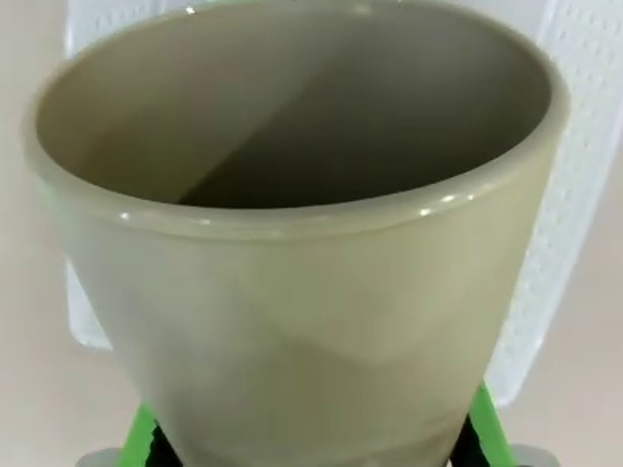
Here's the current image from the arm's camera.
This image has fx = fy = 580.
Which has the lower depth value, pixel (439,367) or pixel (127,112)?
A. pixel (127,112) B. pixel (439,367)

B. pixel (439,367)

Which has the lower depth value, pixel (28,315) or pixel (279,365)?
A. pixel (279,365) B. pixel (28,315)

A. pixel (279,365)

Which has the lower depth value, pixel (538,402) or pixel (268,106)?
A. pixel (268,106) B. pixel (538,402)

A. pixel (268,106)

